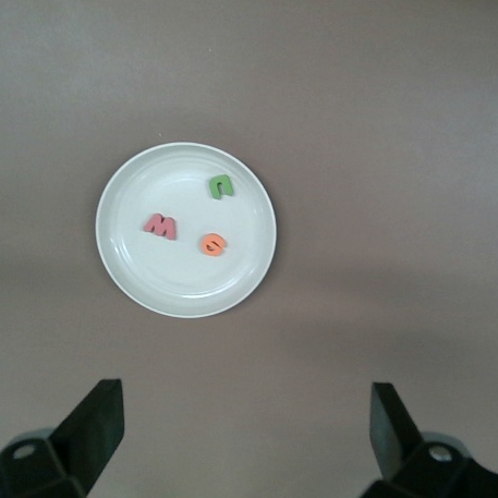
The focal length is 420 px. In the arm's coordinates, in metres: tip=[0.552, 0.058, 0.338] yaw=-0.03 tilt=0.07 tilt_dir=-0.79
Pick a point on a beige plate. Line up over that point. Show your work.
Beige plate: at (145, 268)
Going straight down, the gripper lands at: (251, 242)
Gap right in the picture ~ -0.123 m
Gap up in the picture ~ -0.029 m
Picture right, in the arm's axes = (cos(yaw), sin(yaw)) = (cos(-0.03), sin(-0.03)) = (1.000, -0.030)
Picture up, in the arm's axes = (-sin(yaw), cos(yaw)) = (0.030, 1.000)
Move = gap right * picture right + gap up * picture up = -0.123 * (1.000, -0.030) + (-0.029) * (0.030, 1.000) = (-0.124, -0.025) m
Goal = tip + move = (0.552, 0.058) + (-0.124, -0.025) = (0.428, 0.033) m
Length of the move = sqrt((-0.124)**2 + (-0.025)**2) = 0.126 m
Lined up already (within 0.02 m)? 0.126 >= 0.02, so no
